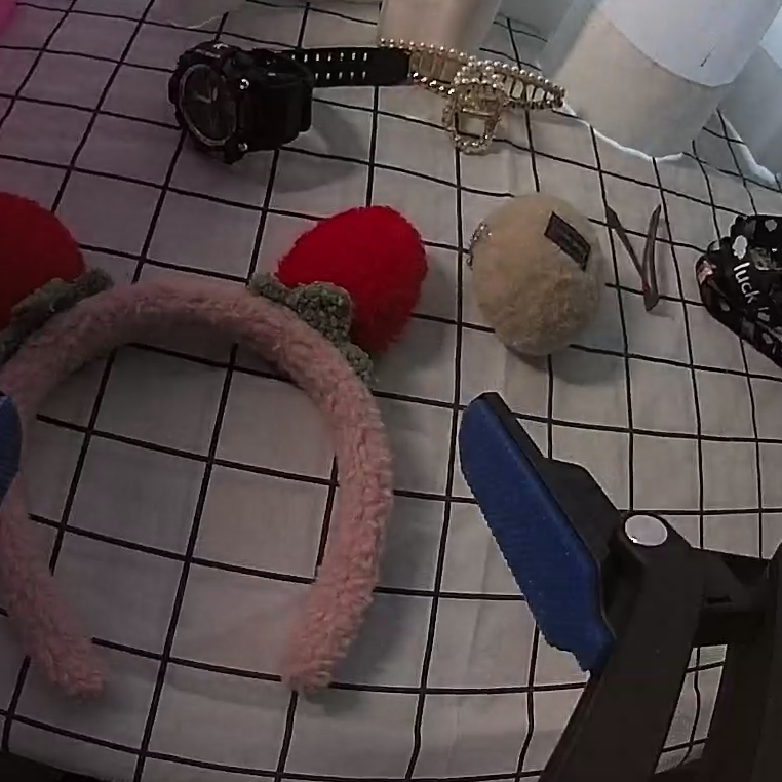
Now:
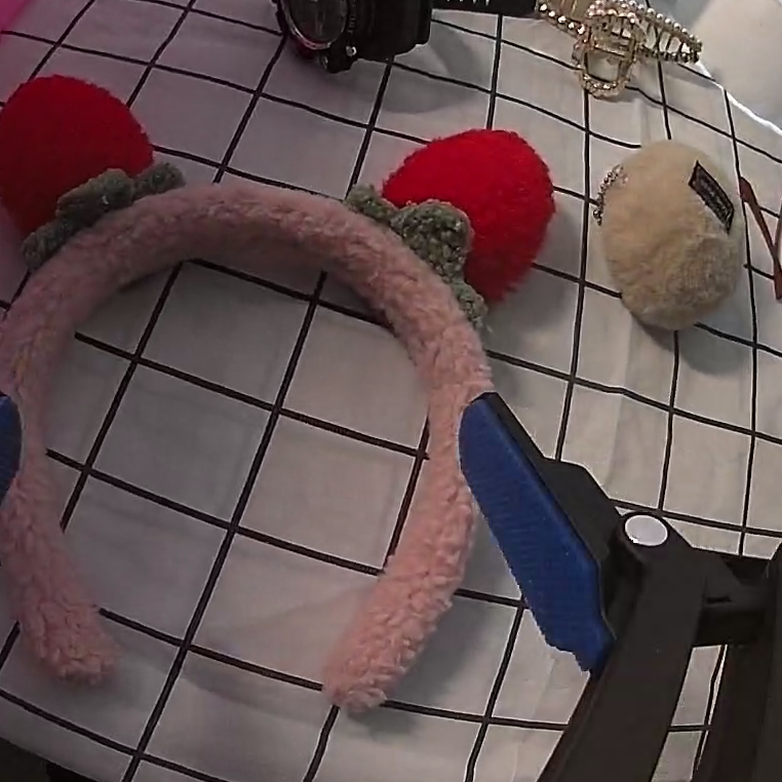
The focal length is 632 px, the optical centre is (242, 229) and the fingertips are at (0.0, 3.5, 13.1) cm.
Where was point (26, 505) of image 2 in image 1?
[21, 561]
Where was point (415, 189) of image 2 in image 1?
[304, 271]
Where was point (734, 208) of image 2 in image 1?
[591, 246]
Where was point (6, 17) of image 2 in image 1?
out of view
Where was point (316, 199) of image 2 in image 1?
[223, 284]
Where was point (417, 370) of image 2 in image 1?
[322, 416]
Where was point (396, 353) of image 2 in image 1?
[303, 403]
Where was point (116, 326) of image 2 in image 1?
[69, 406]
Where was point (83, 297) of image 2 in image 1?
[42, 386]
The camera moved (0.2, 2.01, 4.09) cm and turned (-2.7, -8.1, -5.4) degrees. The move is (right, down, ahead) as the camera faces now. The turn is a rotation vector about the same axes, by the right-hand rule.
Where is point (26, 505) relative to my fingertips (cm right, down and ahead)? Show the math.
Same point in image 1: (21, 561)
Lens distortion: too large to triangulate
Depth ≈ 15.0 cm
Right of the camera ≈ -5.8 cm
Down from the camera ≈ 7.4 cm
From the fingertips = (right, down, depth) − fingertips = (-5.8, 7.4, 15.0) − (0.0, 3.5, 13.1) = (-5.8, 3.9, 1.9) cm
Between the fingers? no
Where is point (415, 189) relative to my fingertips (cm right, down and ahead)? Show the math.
Same point in image 1: (304, 271)
Lens distortion: small
Without the rotation = (304, 271) rotated by (2.7, 8.1, 5.4) degrees = (393, 252)
Shift in y = 252 − 189 = 63 px
Pixels from centre = 252 − 229 = 23 px
Depth = (focal length × move down − pixels from centre × move ahead) / shift = (632 × 2.01 − 23 × 4.09) / 63 = (1270.32 − 94.07) / 63 = 1176.25 / 63 = 18.7 cm
Right of the camera ≈ 5.3 cm
Down from the camera ≈ -1.2 cm
From the fingertips = (right, down, depth) − fingertips = (5.3, -1.2, 18.7) − (0.0, 3.5, 13.1) = (5.3, -4.7, 5.6) cm
Between the fingers? no
